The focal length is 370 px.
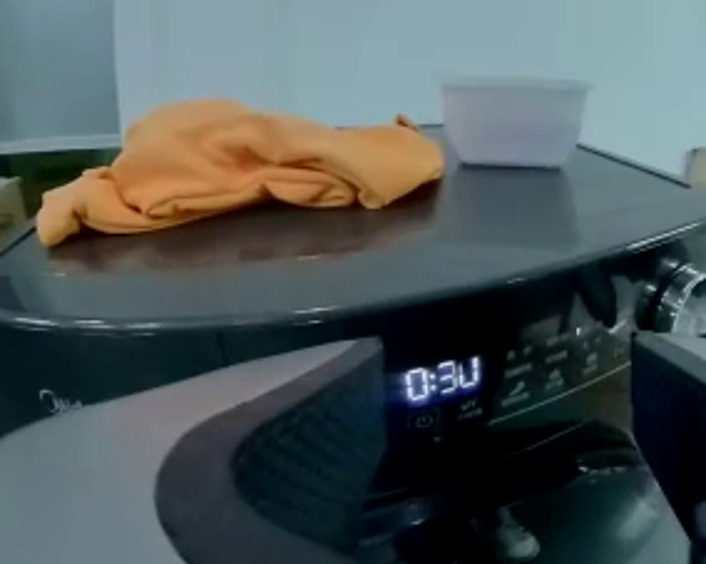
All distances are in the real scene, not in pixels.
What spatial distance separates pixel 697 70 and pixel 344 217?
137.3cm

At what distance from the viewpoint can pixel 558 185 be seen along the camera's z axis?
0.964ft

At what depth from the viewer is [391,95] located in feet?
2.729

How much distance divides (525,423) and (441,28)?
85.8cm

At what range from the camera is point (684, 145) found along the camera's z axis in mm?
905

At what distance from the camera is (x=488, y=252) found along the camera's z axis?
0.685 feet

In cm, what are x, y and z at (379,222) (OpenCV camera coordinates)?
(1.7, -4.0, 26.3)

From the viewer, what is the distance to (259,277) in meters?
0.215

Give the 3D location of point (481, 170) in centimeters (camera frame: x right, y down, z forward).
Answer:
(12.4, -10.9, 35.4)

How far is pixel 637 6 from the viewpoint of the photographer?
660 mm

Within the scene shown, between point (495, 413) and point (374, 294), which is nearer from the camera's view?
point (374, 294)

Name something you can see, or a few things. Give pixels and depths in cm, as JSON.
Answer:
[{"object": "dial", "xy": [677, 301], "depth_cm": 19.4}, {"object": "lit display", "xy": [443, 381], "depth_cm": 20.2}]

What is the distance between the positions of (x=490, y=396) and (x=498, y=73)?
2.852 feet

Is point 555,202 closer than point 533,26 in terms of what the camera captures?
Yes

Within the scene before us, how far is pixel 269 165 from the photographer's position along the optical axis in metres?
0.285

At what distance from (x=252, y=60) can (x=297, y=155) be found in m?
0.674

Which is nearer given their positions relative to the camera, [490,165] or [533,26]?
[490,165]

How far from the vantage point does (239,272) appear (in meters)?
0.221
